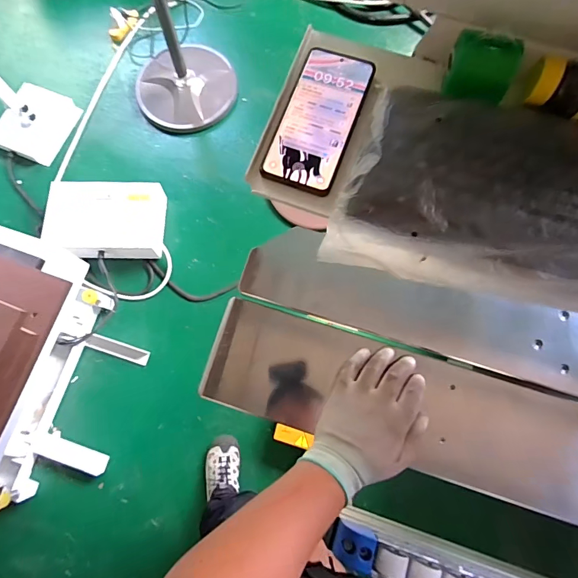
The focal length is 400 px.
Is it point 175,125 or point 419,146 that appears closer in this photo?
point 419,146

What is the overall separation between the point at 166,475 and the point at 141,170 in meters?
1.243

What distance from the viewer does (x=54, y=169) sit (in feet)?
5.455

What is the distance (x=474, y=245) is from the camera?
371 millimetres

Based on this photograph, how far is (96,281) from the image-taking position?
1.462m

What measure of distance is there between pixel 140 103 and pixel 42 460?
1.485 metres

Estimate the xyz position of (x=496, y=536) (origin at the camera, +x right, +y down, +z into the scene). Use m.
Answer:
(0.656, 0.785, 1.343)

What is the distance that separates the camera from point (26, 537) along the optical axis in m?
1.319

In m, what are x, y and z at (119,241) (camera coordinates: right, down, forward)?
(-0.658, -0.187, 1.480)

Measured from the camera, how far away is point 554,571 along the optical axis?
4.204 ft

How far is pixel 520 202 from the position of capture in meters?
0.379

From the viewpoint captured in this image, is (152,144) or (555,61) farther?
(152,144)

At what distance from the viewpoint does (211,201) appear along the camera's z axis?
1.637 m

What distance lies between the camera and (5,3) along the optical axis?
5.667 feet

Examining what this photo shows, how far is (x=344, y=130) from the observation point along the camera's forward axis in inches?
16.18

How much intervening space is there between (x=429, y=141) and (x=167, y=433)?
4.557 ft

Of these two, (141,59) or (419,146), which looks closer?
(419,146)

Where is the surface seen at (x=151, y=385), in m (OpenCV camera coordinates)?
(-0.522, 0.358, 1.485)

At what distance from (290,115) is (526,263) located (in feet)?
0.889

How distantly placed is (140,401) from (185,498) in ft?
1.219

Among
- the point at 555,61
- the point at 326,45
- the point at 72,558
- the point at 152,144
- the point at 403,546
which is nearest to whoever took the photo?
the point at 555,61

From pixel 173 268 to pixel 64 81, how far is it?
1061 mm

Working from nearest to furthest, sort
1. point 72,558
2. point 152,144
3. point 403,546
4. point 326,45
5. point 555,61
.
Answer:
point 555,61, point 326,45, point 403,546, point 72,558, point 152,144
